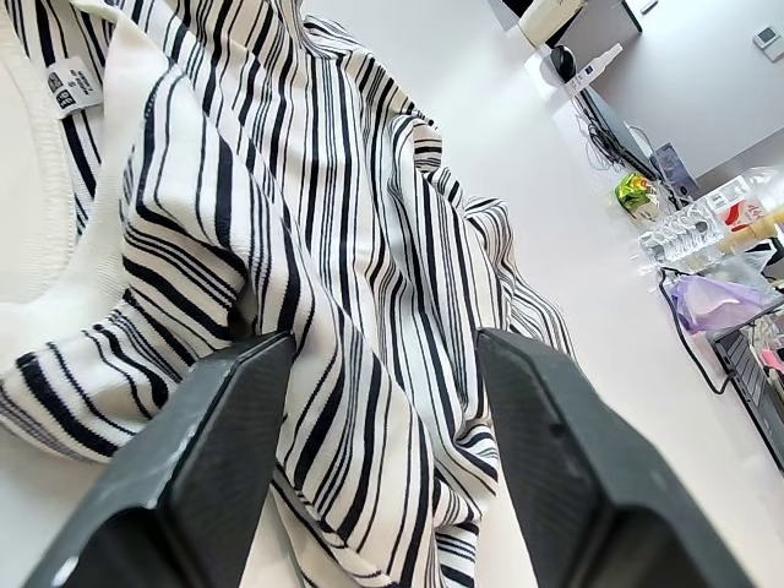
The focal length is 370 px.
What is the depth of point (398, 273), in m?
0.19
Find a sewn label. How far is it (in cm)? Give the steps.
Pixel: (74, 83)
Edge pixels: (51, 92), (93, 77)
Apparent size = √((93 − 51)² + (92 − 77)²) = 45 px
Physical size ≈ 1.5 cm
Depth = focal length × physical size ÷ apparent size = 370 × 1.5 ÷ 45 = 12.3 cm
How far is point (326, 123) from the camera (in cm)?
20.8
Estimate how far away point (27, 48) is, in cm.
12.8
